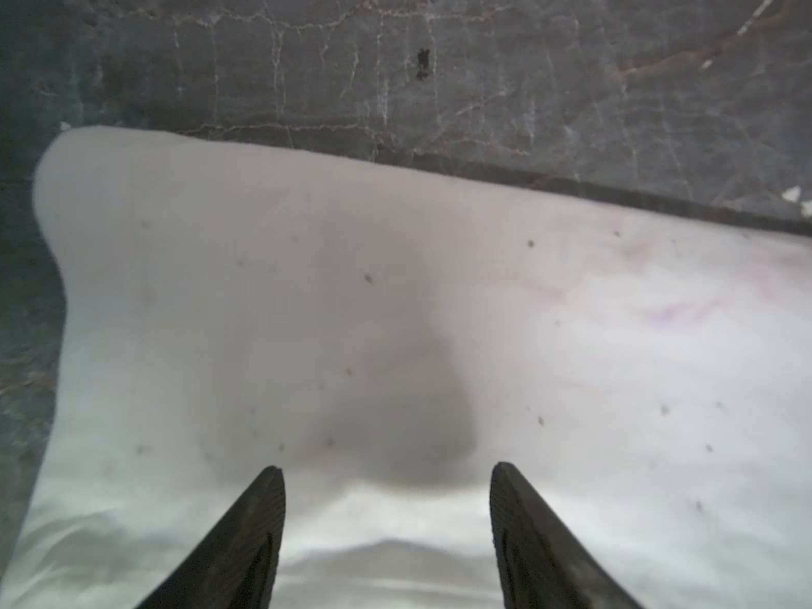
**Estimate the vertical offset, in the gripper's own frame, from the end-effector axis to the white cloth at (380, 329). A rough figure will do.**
It's 3 centimeters up.

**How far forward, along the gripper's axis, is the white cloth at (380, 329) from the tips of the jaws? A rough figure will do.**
3 centimeters ahead.

